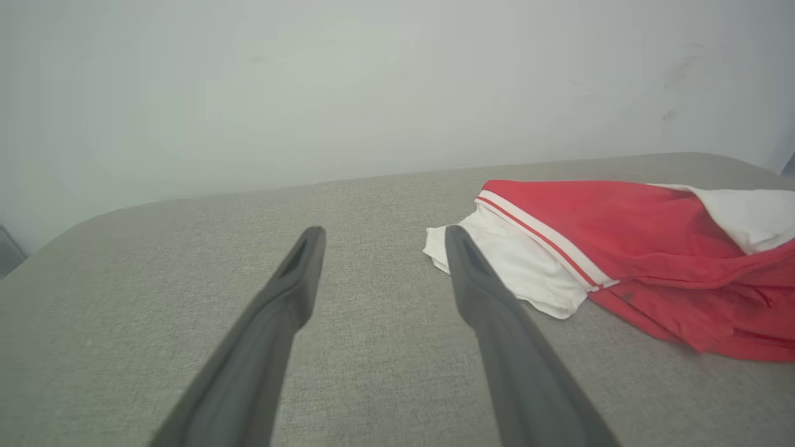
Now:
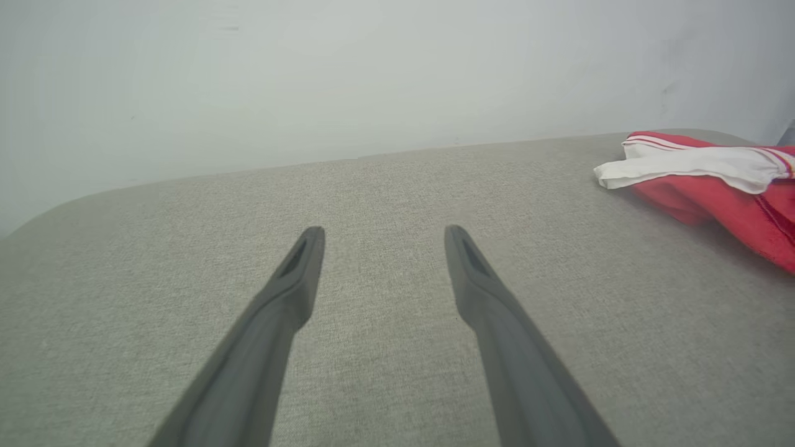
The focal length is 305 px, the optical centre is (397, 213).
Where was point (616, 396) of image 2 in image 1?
[603, 401]
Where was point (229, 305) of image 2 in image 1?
hidden
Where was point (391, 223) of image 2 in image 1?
[401, 240]
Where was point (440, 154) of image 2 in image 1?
[447, 175]
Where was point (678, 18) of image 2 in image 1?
[678, 46]
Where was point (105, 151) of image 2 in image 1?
[136, 167]
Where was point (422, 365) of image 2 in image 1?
[427, 369]
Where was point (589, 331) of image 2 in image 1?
[580, 342]
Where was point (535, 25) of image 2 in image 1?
[538, 55]
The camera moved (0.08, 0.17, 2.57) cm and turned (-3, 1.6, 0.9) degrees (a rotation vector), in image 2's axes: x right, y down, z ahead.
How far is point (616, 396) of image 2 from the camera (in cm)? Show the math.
Same point in image 1: (603, 401)
Lens distortion: too large to triangulate
Estimated depth ≈ 16.2 cm
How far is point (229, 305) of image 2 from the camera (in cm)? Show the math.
Same point in image 1: hidden, so can't triangulate
Estimated depth ≈ 21.3 cm
